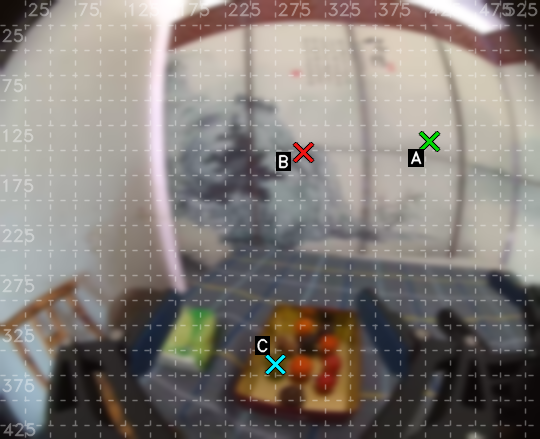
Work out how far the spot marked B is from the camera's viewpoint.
approx. 82.9 cm
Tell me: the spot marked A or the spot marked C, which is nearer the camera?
the spot marked C
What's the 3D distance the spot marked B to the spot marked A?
approx. 58.7 cm
